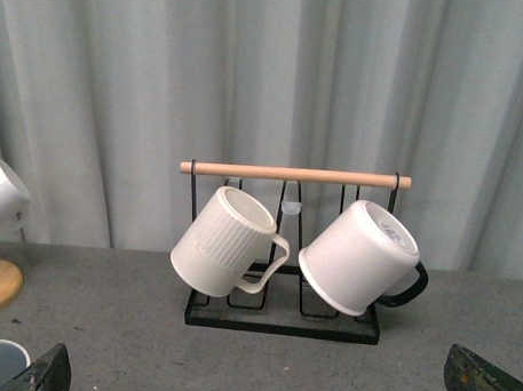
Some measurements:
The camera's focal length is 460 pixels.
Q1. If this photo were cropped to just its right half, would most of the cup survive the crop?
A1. Yes

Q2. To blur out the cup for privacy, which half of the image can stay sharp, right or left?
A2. Left

